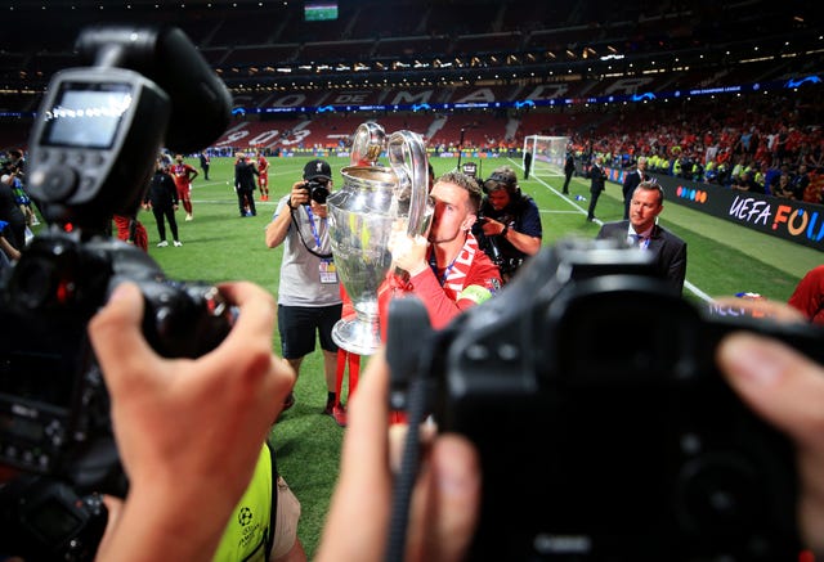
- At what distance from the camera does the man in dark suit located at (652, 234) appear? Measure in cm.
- 295 cm
